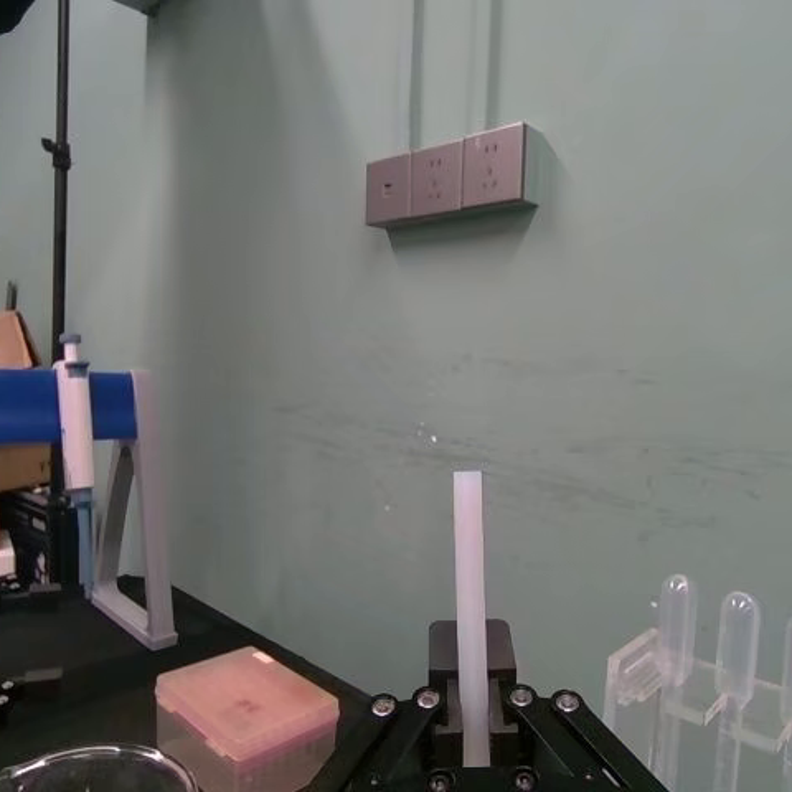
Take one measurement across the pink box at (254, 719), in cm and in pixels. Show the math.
True size ≈ 13.4 cm
Opposite edges: (157, 719), (337, 719)
Size in pixels = 337 - 157 = 180 px
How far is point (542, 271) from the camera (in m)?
0.766
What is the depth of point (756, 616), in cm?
22.9
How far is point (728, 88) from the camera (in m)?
0.622
